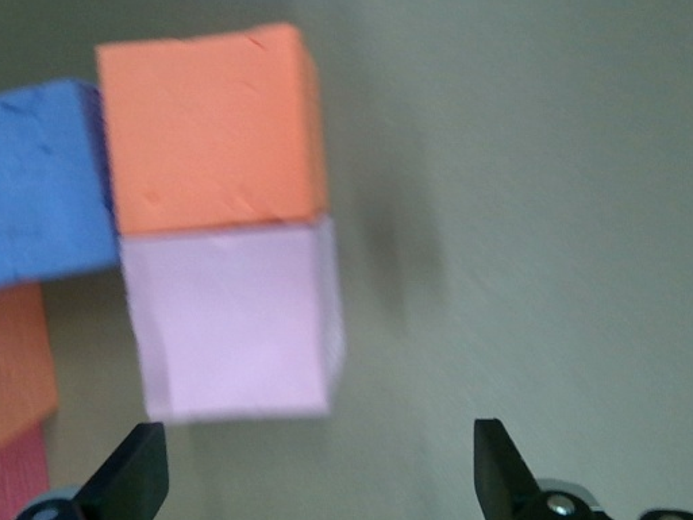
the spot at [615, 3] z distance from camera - 0.203 m
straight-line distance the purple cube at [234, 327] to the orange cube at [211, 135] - 0.059 m
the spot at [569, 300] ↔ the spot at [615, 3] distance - 0.123 m
